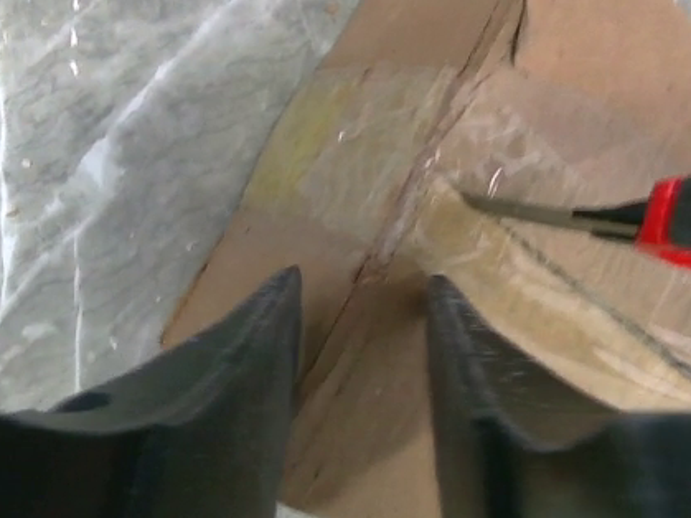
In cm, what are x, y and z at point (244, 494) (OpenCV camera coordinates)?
(-1.4, 3.4, 9.7)

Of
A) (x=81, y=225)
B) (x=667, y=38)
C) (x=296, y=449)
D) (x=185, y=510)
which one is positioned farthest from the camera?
(x=81, y=225)

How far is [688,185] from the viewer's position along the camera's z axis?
0.107 m

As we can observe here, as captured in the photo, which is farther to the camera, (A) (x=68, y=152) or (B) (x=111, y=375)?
(B) (x=111, y=375)

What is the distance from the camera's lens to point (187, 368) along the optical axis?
0.299 ft

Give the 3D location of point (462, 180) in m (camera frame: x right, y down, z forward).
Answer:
(0.027, -0.018, 0.147)

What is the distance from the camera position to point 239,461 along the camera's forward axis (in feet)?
0.304

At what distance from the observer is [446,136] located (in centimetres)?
14.5

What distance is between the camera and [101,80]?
20.6 cm

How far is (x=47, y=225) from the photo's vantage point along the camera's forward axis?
8.23 inches

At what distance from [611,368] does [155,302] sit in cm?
14.9

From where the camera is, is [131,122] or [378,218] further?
[131,122]

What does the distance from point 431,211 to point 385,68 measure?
0.201ft

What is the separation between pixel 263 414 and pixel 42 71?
0.146 m

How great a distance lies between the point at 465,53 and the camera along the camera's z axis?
15.5 centimetres

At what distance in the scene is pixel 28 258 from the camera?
0.685ft

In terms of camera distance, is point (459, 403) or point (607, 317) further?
point (607, 317)

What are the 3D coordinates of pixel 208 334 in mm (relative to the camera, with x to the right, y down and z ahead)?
(-22, 12, 105)

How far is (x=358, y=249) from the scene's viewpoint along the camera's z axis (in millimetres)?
147

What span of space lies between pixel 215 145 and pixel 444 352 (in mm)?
150

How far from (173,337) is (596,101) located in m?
0.152

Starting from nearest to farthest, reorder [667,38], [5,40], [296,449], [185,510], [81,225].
1. [185,510]
2. [296,449]
3. [667,38]
4. [5,40]
5. [81,225]

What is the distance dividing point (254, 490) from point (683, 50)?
15.9 centimetres
